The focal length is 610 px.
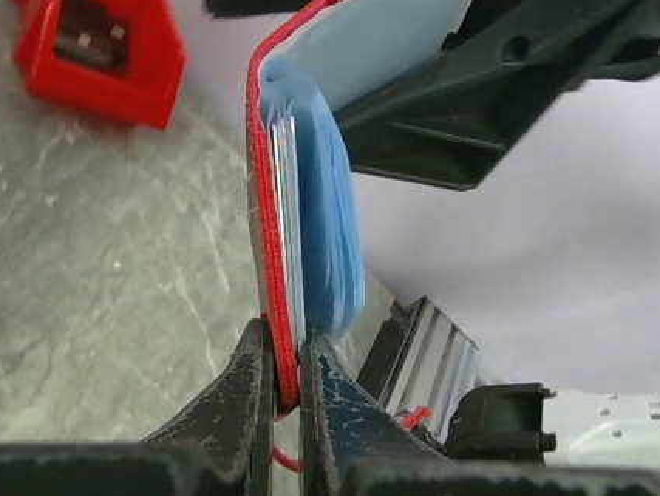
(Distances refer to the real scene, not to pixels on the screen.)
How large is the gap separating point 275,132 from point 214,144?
498mm

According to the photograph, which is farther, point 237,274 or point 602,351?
point 602,351

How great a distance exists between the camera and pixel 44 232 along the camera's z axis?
0.409 metres

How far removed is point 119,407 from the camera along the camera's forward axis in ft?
1.223

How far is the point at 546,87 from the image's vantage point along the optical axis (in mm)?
203

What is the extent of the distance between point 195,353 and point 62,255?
116mm

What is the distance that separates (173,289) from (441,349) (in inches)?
13.18

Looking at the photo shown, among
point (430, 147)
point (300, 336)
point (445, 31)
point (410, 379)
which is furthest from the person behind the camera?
point (410, 379)

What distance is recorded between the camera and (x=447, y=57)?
0.192 metres

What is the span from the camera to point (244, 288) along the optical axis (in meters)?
0.518

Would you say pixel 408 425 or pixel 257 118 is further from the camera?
pixel 408 425

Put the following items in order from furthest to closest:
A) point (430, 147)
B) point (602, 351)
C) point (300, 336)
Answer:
point (602, 351), point (430, 147), point (300, 336)

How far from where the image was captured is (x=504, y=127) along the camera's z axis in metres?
0.218

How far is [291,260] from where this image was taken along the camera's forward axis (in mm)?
124

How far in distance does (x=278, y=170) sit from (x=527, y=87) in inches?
4.58

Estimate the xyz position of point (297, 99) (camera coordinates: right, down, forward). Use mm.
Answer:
(-8, -34, 140)

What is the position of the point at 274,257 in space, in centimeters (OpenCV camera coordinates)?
(-1.1, 0.2, 12.2)

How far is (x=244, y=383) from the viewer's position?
0.327 feet

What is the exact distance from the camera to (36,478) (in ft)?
0.103

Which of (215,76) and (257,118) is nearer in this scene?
(257,118)

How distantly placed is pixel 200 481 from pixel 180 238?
0.475 m

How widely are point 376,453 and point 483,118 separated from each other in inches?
6.59

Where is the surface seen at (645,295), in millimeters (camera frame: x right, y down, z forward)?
(322, 49, 633)
